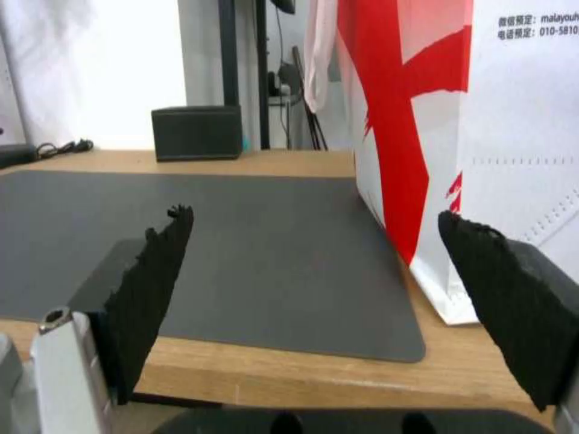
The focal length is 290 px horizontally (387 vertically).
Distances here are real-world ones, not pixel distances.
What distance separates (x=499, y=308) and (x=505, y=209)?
13.8 centimetres

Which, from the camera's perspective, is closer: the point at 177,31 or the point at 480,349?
the point at 480,349

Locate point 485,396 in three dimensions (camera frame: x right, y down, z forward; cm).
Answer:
(11.7, 8.2, 17.7)

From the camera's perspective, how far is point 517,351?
0.09 meters

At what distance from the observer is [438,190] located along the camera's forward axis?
210mm

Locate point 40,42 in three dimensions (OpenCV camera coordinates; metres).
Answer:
(-0.734, -0.381, 0.850)

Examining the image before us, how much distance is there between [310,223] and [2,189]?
632 millimetres

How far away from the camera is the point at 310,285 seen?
27.9 centimetres

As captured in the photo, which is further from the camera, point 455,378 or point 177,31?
point 177,31

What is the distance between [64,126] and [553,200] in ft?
3.78

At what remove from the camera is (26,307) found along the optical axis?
269 millimetres

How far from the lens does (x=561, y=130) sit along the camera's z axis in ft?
0.64

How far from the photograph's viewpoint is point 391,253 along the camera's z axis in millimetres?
320

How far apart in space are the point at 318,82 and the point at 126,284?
0.840ft

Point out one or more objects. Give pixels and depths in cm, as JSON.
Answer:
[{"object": "black tissue box", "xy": [196, 132], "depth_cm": 71.7}]

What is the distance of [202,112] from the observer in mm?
705

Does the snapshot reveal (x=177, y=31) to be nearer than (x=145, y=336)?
No

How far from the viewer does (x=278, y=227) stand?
0.39 metres
